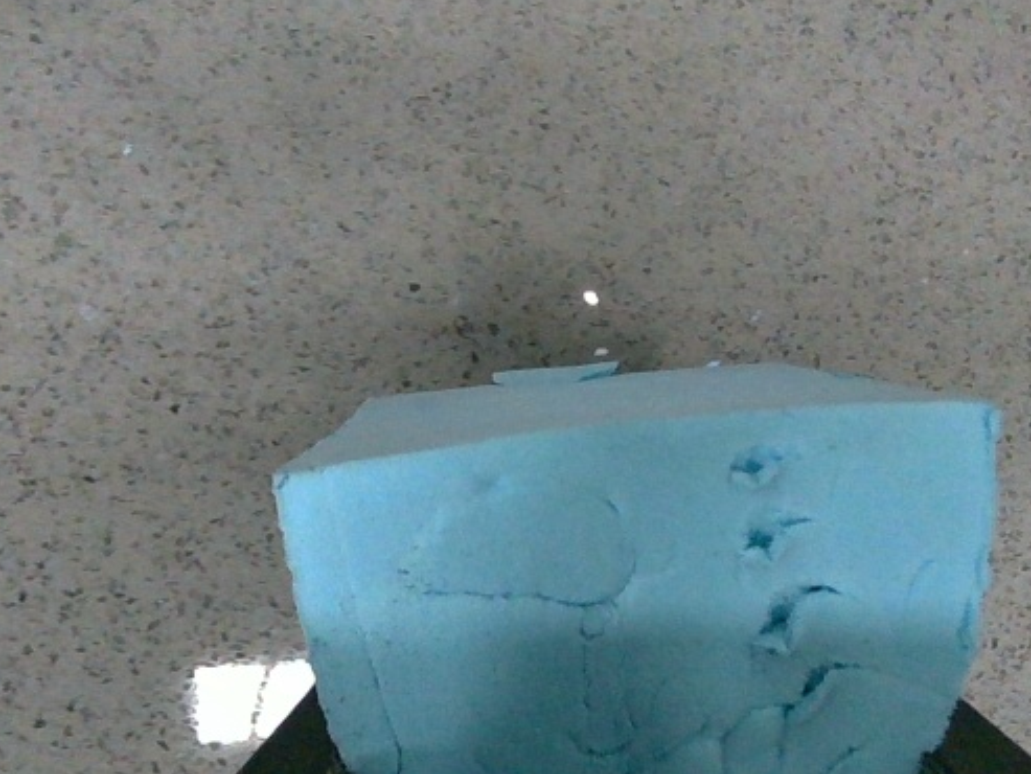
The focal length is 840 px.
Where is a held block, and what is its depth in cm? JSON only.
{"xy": [653, 672], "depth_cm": 7.0}
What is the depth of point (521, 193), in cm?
23.2
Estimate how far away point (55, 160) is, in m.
0.216
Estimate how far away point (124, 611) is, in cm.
21.7
